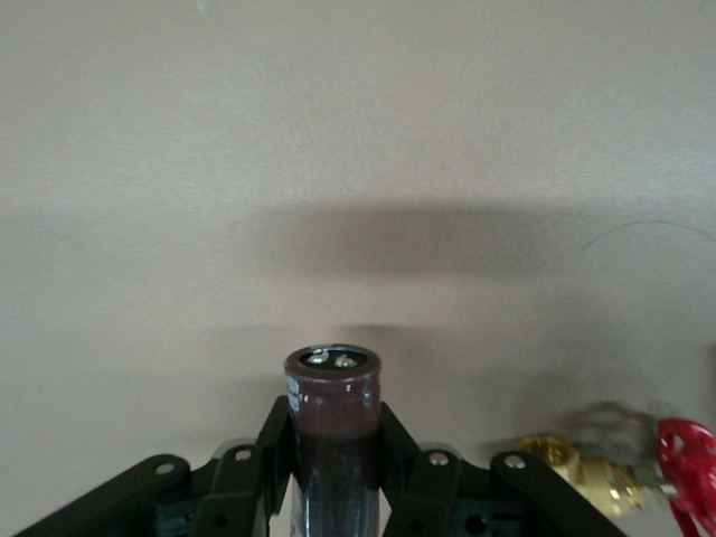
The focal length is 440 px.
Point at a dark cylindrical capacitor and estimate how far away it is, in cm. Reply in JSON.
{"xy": [333, 388], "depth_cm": 12.1}
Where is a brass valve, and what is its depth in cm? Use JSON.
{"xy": [612, 487], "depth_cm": 16.7}
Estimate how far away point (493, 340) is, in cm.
18.6
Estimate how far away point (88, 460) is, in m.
0.198
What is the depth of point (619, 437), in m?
0.191
